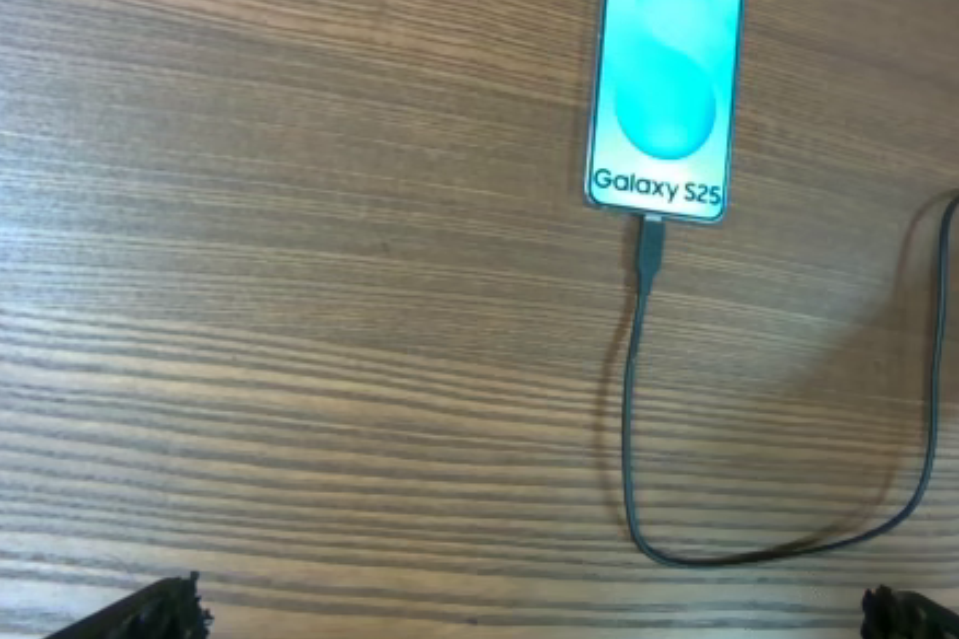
<question>left/right distance from the fingertips to the phone located at 671,16
In cm, please.</question>
<answer>Just about 5.6 cm right.</answer>
<question>In the gripper's own coordinates, how far up or down is the phone located at 671,16 from its approach axis, in cm?</question>
<answer>Target offset 7.6 cm up.</answer>
<question>In this picture, how far from the camera is the phone located at 671,16, in cm?</question>
<answer>Roughly 32.7 cm.</answer>
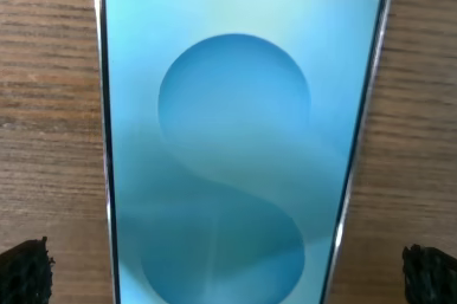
<question>left/right distance from the fingertips to the phone located at 242,1
In cm, please.</question>
<answer>Just about 0.2 cm right.</answer>
<question>In the gripper's own coordinates, how far up or down is the phone located at 242,1 from its approach axis, in cm?</question>
<answer>Target offset 5.9 cm up.</answer>
<question>In this picture, how far from the camera is the phone located at 242,1, in cm?</question>
<answer>Roughly 9.3 cm.</answer>
